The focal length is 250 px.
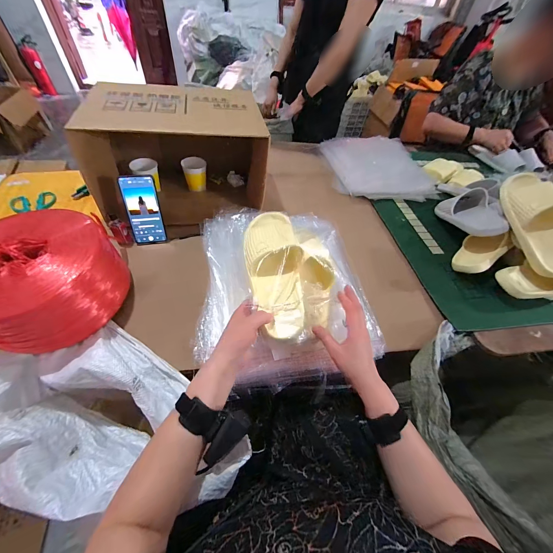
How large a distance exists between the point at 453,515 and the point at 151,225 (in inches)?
29.54

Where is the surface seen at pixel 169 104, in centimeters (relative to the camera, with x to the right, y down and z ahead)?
(-25.0, -40.4, 59.6)

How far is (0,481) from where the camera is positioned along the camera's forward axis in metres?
0.42

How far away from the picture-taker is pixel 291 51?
118.4 centimetres

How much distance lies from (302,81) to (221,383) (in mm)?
1357

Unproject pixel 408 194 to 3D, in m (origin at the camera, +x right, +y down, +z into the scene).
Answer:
(0.488, -0.303, 0.940)

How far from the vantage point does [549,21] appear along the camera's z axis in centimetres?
101.3

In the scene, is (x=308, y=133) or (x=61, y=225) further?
(x=308, y=133)

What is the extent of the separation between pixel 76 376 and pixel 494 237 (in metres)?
1.02

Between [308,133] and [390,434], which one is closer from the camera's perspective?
[390,434]

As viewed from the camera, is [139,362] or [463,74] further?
[463,74]

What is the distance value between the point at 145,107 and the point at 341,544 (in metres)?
0.79

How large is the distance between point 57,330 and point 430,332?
77.5cm

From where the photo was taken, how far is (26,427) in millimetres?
439

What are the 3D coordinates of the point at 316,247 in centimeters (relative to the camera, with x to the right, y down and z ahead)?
(8.1, -5.9, 51.4)

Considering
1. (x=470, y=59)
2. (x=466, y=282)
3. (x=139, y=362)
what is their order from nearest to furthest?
(x=139, y=362)
(x=466, y=282)
(x=470, y=59)

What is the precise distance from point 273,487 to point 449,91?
1669 millimetres

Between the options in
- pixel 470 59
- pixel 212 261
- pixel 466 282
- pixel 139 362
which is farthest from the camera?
pixel 470 59

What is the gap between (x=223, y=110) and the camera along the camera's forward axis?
0.62m

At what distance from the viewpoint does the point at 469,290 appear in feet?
2.21

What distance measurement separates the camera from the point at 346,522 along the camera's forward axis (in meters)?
0.23

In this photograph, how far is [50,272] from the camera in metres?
0.42

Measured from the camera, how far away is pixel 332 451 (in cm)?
48.4
